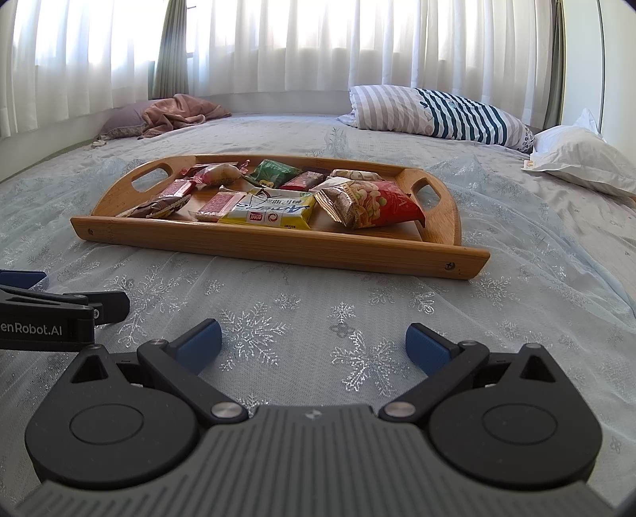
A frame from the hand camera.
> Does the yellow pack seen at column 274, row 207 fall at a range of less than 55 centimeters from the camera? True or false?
true
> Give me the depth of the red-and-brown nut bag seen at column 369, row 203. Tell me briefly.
Around 23.8 centimeters.
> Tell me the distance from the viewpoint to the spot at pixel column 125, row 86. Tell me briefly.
The camera is 108.1 centimeters from the spot at pixel column 125, row 86.
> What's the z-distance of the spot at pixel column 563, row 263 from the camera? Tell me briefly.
The depth is 22.0 centimeters.
